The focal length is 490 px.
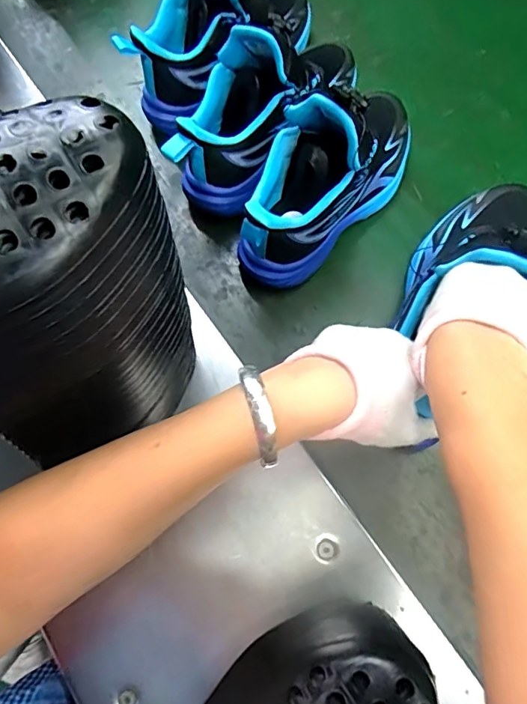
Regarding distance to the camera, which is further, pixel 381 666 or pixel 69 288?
pixel 381 666

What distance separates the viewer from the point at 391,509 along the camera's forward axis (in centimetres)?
40.9

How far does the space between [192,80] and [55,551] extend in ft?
1.43

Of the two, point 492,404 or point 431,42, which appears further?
point 431,42

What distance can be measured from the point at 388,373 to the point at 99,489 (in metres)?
0.18

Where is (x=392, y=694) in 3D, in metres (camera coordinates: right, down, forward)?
(0.069, 0.183, 0.268)

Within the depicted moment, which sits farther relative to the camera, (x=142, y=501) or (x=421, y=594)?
(x=421, y=594)

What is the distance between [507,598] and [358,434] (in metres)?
0.13

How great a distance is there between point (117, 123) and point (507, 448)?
235 mm

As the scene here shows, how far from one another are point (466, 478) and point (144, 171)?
20.9 cm

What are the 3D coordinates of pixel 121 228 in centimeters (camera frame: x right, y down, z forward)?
(-6.9, -6.0, 23.9)

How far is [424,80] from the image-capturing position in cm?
54.6

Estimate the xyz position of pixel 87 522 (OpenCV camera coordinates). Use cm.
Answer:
(-9.3, 9.1, 26.4)

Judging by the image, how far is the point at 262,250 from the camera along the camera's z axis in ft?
1.39

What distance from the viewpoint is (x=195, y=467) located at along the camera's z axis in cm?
27.6

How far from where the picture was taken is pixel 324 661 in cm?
28.8

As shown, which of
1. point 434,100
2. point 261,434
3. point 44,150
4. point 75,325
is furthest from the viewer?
point 434,100

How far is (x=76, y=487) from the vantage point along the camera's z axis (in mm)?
265

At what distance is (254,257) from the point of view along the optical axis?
434mm

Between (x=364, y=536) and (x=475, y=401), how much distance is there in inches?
7.12

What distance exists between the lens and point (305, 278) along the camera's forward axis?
0.47 m

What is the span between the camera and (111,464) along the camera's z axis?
0.27 m

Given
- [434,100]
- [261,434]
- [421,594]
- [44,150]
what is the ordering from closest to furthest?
[44,150]
[261,434]
[421,594]
[434,100]
